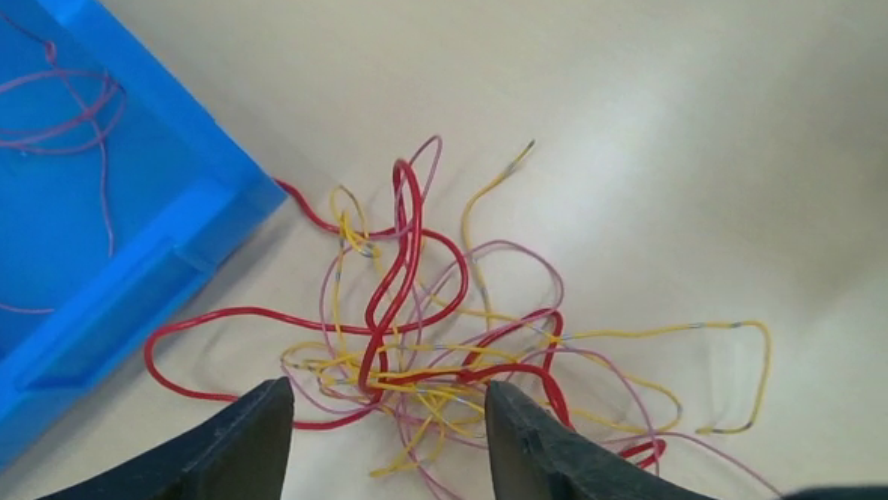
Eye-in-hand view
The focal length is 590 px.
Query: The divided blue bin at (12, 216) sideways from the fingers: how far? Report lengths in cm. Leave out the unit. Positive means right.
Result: -17.3
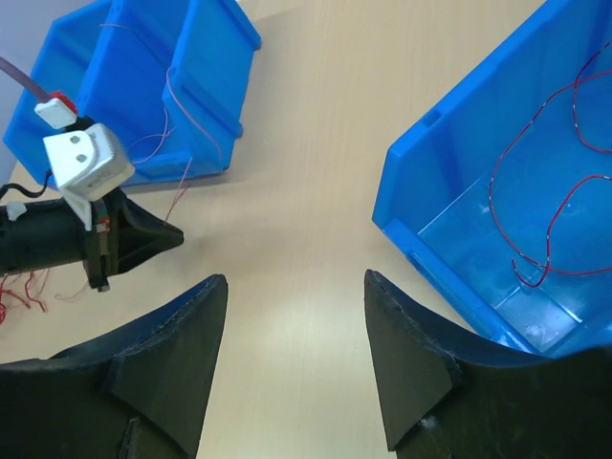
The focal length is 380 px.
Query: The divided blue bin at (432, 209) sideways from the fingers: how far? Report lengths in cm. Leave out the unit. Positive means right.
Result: 10.4
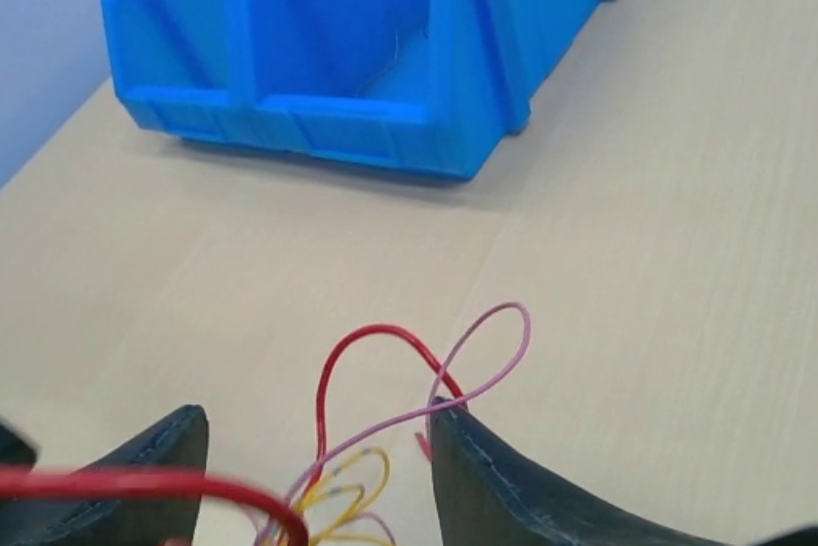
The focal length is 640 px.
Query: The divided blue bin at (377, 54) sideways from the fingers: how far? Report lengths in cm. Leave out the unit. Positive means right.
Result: 3.5
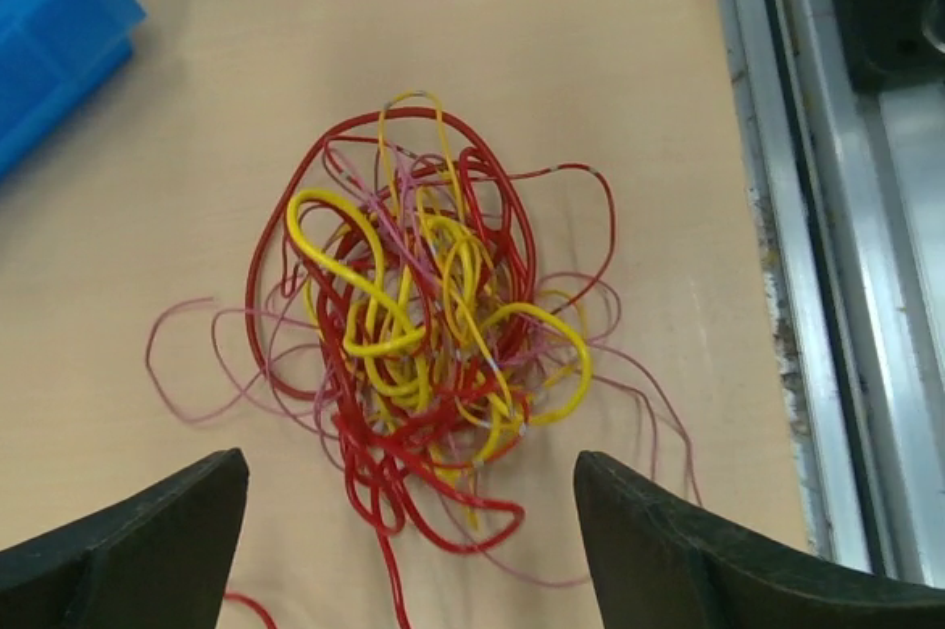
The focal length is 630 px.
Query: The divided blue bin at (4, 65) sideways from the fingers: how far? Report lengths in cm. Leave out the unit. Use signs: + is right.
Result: -15.5
